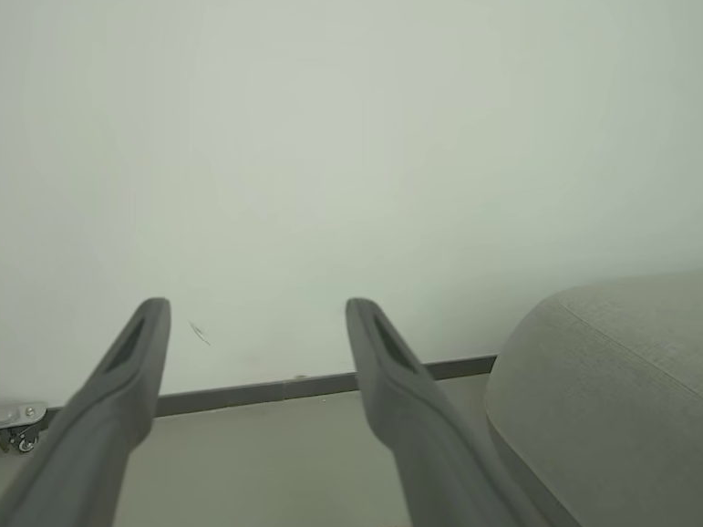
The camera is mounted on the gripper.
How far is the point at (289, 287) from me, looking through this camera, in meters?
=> About 0.792 m.
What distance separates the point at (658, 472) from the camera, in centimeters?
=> About 50.9 cm.
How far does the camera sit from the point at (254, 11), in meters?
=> About 0.601 m.
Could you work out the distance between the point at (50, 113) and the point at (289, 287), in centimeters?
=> About 46.5 cm.
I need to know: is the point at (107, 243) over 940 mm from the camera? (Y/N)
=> N.
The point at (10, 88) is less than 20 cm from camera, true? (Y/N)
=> N.
